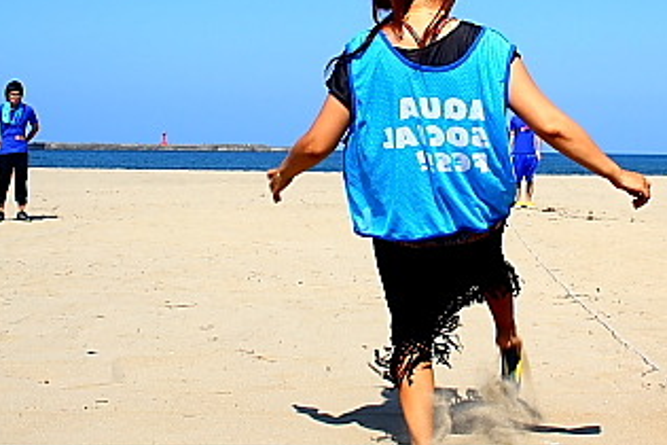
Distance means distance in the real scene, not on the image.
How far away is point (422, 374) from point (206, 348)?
2615mm

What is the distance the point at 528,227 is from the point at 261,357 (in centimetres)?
877

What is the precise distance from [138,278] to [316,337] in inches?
118

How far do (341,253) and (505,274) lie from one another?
7.07m

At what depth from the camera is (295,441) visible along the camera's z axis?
4250mm

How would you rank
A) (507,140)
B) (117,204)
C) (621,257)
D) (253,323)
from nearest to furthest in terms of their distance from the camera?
(507,140)
(253,323)
(621,257)
(117,204)

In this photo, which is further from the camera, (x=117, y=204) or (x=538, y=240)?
(x=117, y=204)

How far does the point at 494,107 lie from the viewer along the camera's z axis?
11.1 ft

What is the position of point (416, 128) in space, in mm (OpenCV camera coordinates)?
(260, -296, 3390)

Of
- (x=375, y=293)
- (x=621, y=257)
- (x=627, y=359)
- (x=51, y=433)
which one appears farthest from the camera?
(x=621, y=257)

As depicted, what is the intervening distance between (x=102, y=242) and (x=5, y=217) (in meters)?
4.66

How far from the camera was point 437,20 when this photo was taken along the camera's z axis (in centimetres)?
346

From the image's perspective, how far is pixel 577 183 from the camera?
95.4 ft

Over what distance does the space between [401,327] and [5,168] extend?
1267 cm

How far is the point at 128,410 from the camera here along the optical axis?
4731mm

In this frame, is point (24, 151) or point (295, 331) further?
point (24, 151)

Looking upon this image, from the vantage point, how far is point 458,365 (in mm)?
5720

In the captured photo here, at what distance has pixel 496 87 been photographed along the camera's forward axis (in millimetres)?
3394

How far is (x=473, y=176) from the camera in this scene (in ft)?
11.2

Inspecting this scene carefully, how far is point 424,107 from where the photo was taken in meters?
3.38

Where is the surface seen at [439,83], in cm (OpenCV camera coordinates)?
(33, -43, 337)

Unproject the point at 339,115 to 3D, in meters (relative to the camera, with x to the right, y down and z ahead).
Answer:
(0.02, -0.35, 3.55)

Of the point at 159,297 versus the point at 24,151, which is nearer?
the point at 159,297
